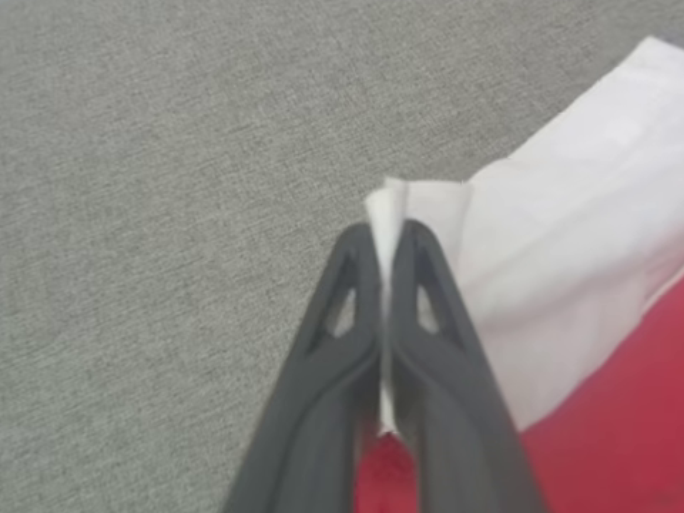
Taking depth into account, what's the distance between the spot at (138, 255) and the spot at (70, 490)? 7.4 centimetres
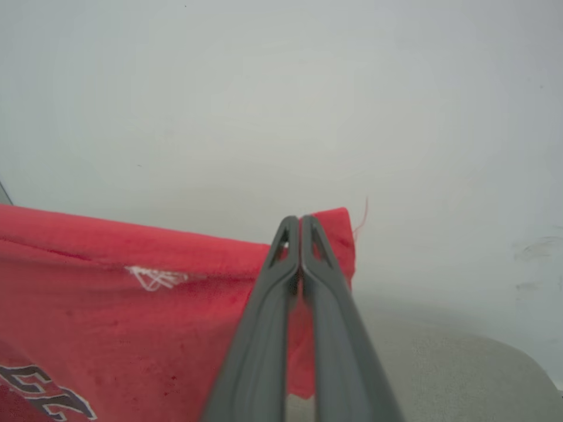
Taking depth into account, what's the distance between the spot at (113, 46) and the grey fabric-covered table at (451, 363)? 82.6 centimetres
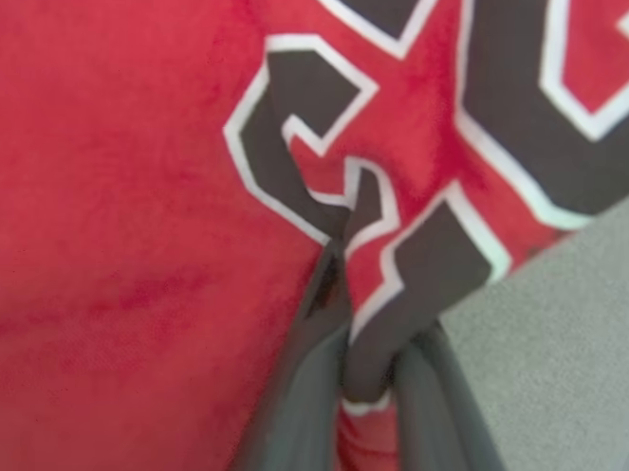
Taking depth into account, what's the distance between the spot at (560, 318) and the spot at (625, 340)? 5.8 centimetres
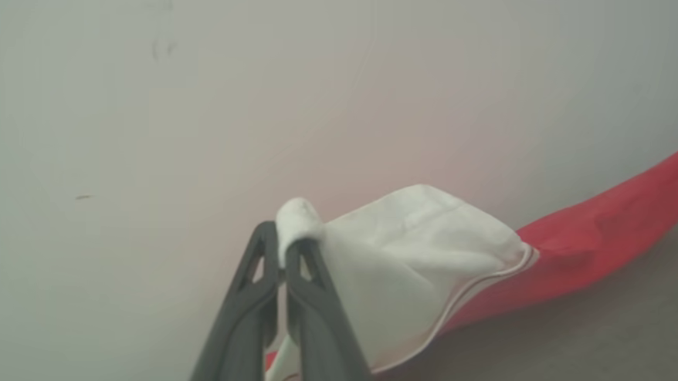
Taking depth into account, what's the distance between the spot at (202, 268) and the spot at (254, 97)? 18.0 centimetres
